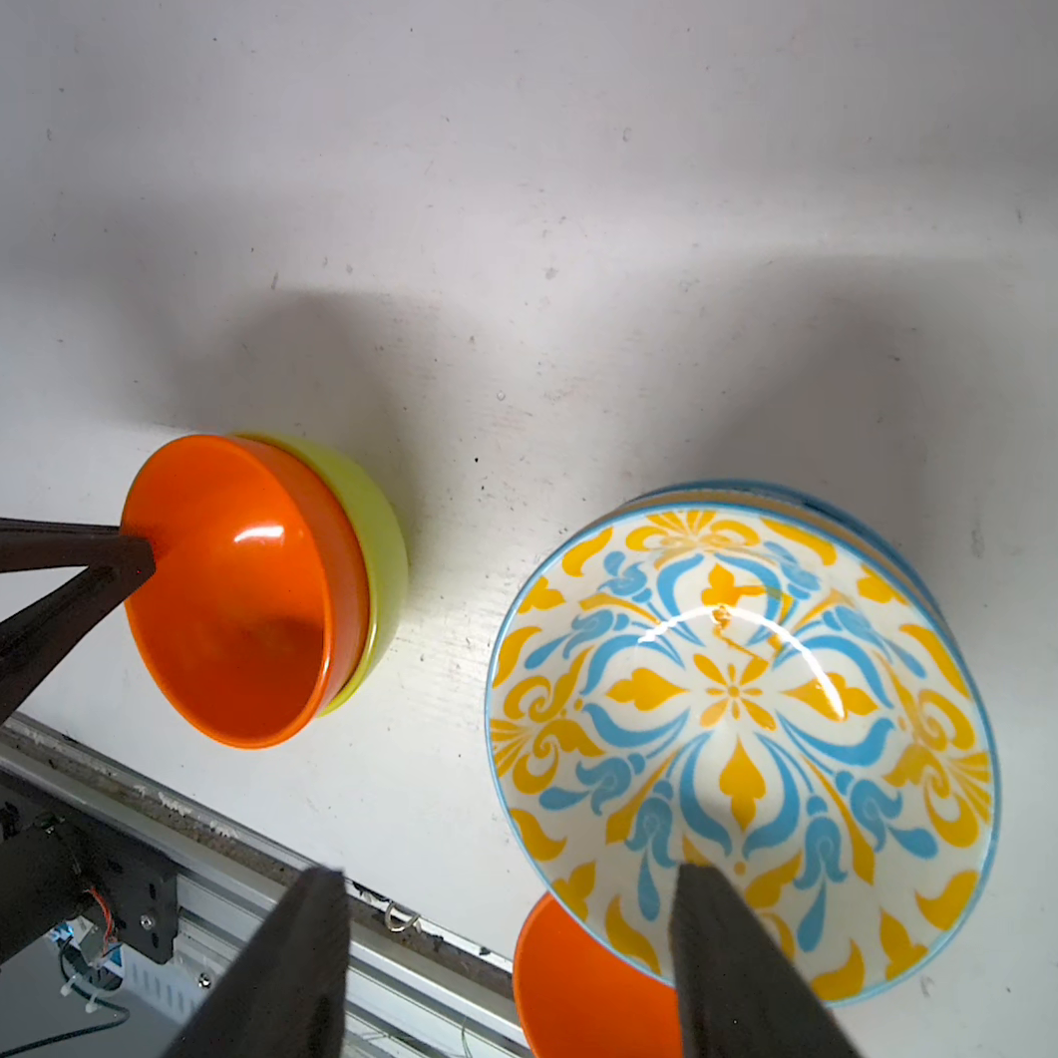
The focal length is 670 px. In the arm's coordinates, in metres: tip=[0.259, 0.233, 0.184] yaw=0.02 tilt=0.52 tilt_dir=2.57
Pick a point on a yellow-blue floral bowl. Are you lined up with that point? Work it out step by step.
Yellow-blue floral bowl: at (738, 715)
Spot straight below the gripper: (684, 628)
Offset right in the image ≈ 0.018 m
Offset up in the image ≈ -0.023 m
Image right, in the arm's axes = (cos(yaw), sin(yaw)) = (cos(0.02), sin(0.02)) = (1.000, 0.020)
Image up, in the arm's axes = (-sin(yaw), cos(yaw)) = (-0.020, 1.000)
Move = offset right × image right + offset up × image up = 0.018 × (1.000, 0.020) + (-0.023) × (-0.020, 1.000) = (0.018, -0.023) m
Target = tip + move = (0.259, 0.233) + (0.018, -0.023) = (0.277, 0.210) m
Length of the move = √(0.018² + (-0.023)²) = 0.029 m
Lined up (within 0.02 m)? 0.029 ≥ 0.02, so no
